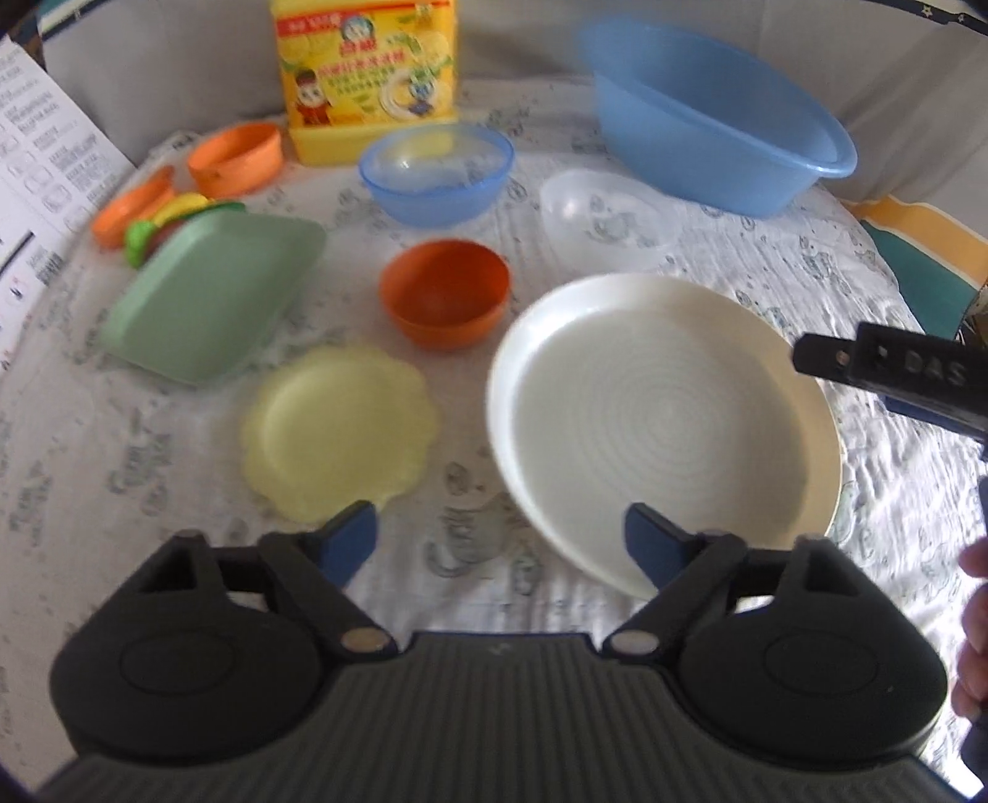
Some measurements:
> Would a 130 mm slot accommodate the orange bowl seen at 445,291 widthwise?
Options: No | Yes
Yes
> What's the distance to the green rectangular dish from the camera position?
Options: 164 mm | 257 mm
257 mm
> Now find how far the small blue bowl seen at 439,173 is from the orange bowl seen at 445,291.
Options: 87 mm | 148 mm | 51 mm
148 mm
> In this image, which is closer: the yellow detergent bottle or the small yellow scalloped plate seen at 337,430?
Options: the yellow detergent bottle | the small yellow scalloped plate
the small yellow scalloped plate
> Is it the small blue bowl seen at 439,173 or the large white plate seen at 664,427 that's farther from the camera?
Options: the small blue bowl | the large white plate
the small blue bowl
